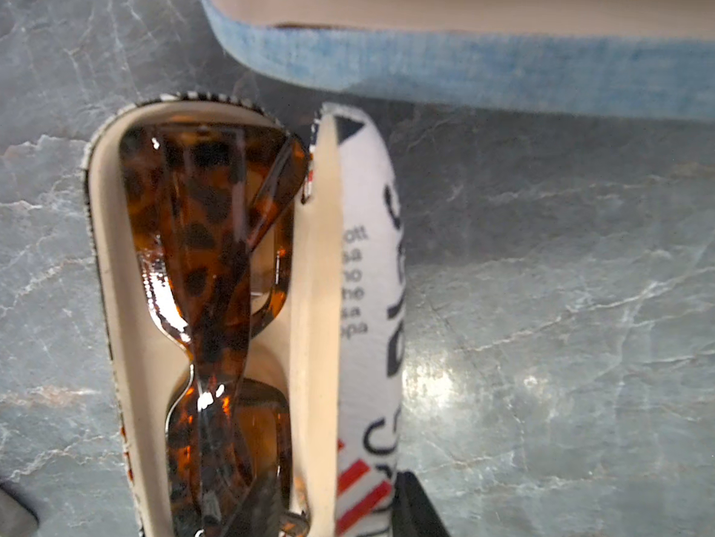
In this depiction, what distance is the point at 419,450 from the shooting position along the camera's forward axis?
15.7 centimetres

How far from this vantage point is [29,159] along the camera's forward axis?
0.463ft

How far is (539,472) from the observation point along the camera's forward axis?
0.501 feet

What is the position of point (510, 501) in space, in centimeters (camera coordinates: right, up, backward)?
(5.7, -8.2, -15.9)

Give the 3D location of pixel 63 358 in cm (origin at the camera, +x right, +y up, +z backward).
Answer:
(-12.9, -3.7, -16.9)

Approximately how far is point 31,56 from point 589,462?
0.231 m

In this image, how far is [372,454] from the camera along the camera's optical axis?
0.231 ft

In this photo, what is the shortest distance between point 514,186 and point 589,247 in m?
0.028

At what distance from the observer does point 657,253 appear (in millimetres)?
124

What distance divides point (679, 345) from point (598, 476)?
0.052 m

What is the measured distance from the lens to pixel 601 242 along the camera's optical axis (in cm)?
12.5

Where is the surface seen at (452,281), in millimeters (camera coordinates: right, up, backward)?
(30, -4, -135)

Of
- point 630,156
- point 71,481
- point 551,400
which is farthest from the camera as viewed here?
point 71,481

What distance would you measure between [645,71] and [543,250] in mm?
66

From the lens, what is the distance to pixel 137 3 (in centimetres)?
11.9

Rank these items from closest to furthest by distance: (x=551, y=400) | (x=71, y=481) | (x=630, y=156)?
(x=630, y=156) < (x=551, y=400) < (x=71, y=481)

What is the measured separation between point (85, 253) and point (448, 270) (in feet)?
0.444

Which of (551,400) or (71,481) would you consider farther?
(71,481)

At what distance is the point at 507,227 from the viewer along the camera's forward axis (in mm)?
127

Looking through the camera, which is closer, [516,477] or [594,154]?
[594,154]

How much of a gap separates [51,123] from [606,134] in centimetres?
17.7

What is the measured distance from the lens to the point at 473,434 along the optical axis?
15.2 cm
